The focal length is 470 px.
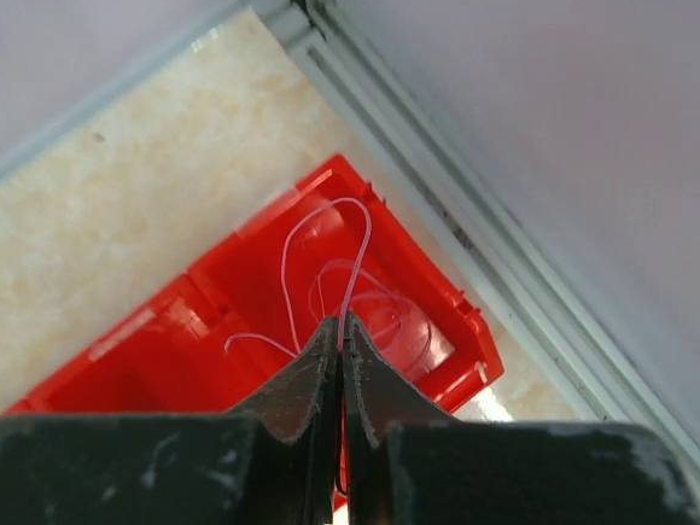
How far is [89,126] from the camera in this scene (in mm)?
384

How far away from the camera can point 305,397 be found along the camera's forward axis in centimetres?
8.4

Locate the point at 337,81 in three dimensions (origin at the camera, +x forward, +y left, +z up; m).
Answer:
(0.404, 0.011, 0.155)

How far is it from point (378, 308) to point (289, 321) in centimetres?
6.7

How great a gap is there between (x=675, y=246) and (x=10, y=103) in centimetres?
44.9

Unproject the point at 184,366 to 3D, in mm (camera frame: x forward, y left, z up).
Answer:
(356, 125, -78)

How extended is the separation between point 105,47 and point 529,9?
12.06 inches

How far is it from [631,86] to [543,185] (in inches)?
4.86

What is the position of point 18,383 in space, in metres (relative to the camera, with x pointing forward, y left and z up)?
(0.360, 0.254, -0.092)

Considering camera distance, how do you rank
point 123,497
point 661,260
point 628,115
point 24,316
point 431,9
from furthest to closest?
point 24,316 > point 431,9 > point 661,260 > point 628,115 > point 123,497

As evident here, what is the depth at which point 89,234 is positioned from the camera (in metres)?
0.373

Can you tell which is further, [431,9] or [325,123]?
[325,123]

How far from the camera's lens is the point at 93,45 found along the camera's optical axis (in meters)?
0.349

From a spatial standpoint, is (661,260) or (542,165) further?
(542,165)

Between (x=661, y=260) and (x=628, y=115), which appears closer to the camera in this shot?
(x=628, y=115)

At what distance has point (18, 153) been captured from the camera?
0.381 meters

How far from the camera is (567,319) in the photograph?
370mm

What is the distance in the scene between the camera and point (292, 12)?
1.343ft

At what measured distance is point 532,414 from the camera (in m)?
0.349

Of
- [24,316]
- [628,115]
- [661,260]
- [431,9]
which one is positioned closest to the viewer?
[628,115]

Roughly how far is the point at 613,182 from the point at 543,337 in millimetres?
142

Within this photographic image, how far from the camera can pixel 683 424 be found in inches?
13.83

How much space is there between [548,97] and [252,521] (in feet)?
0.926
